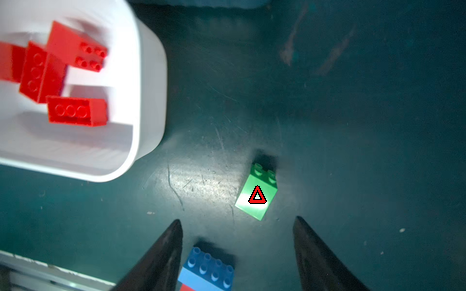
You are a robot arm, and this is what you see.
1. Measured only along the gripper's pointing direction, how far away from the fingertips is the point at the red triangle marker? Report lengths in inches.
2.4 in in the pointing direction.
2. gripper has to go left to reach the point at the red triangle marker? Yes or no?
No.
